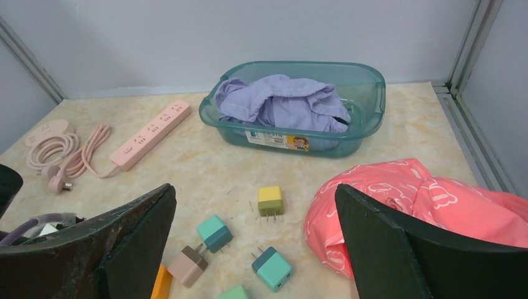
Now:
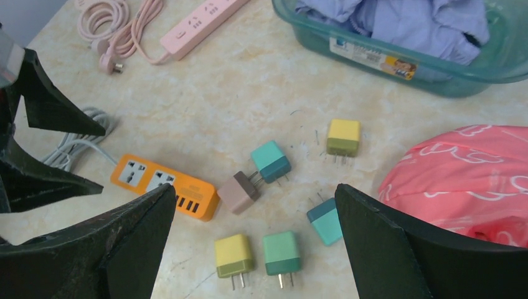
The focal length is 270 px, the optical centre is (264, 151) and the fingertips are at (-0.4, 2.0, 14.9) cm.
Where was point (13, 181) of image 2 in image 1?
out of view
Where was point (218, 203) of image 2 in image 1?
[171, 283]
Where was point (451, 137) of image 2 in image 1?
[337, 177]
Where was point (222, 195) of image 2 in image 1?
[172, 270]
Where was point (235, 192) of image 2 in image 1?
[186, 264]
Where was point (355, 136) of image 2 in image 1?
[277, 196]
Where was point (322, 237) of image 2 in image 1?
[269, 282]
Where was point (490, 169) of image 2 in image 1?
[358, 186]
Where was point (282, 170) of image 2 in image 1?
[224, 239]
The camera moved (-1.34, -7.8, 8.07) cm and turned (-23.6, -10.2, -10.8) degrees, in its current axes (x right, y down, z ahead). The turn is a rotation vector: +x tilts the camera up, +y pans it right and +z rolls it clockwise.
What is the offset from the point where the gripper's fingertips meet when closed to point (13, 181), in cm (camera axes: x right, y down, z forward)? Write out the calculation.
Match in image 1: out of view, so can't triangulate
Estimated depth ≈ 24.0 cm
Right of the camera ≈ -22.6 cm
Down from the camera ≈ 2.7 cm
Offset = (right, down, depth) - fingertips = (-22.6, 2.7, 24.0) - (-0.4, 2.0, 14.9) = (-22.2, 0.7, 9.1) cm
Between the fingers? no
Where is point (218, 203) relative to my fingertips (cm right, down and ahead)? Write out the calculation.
Match in image 1: (171, 283)
Lens distortion: small
Corrected for the turn = (171, 283) rotated by (23.6, 10.2, 10.8) degrees = (218, 148)
Parallax in y = 148 - 203 = -55 px
Pixels from centre = 148 - 151 = -3 px
Depth = (focal length · move down - pixels from centre · move ahead) / parallax = (270 · (-7.8) - (-3) · 8.07) / (-55) = (-2106 - (-24.21)) / (-55) = -2081.79 / (-55) = 37.9 cm
Right of the camera = (x - centre x) · depth / focal length = (218 - 264) · 37.9 / 270 = -6.5 cm
Down from the camera = (y - centre y) · depth / focal length = (203 - 151) · 37.9 / 270 = 7.3 cm
Offset = (right, down, depth) - fingertips = (-6.5, 7.3, 37.9) - (-0.4, 2.0, 14.9) = (-6.1, 5.3, 23.0) cm
Between the fingers? no
